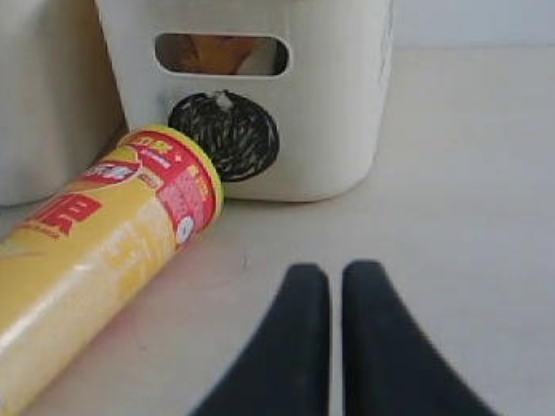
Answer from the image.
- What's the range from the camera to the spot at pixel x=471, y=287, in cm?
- About 42.6 centimetres from the camera.
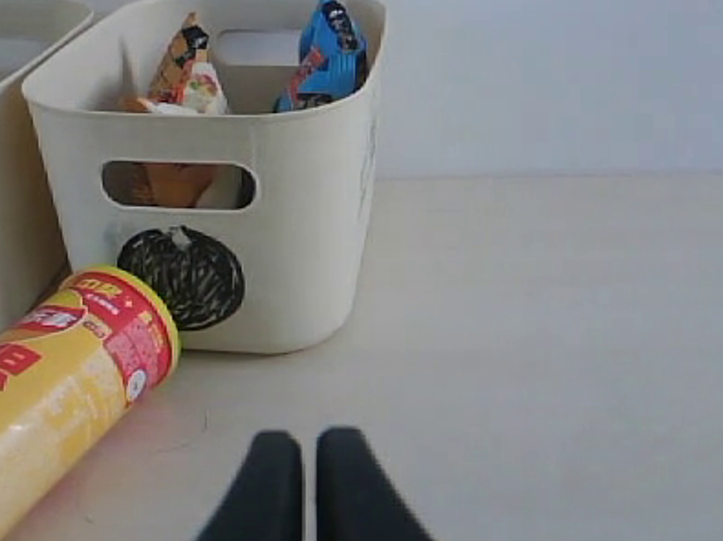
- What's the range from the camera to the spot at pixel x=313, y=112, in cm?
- About 41.7 centimetres from the camera.
